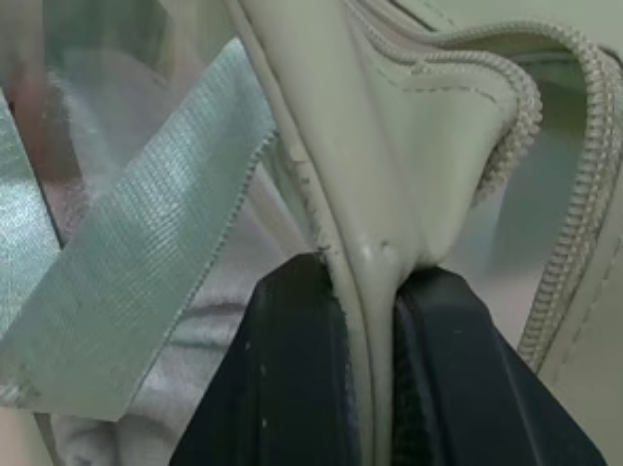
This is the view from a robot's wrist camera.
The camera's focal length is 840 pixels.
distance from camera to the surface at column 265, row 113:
4 inches
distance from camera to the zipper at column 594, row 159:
4 inches
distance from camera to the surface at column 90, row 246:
4 inches
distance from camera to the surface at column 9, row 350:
5 inches
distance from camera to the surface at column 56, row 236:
7 inches
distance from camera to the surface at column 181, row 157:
4 inches
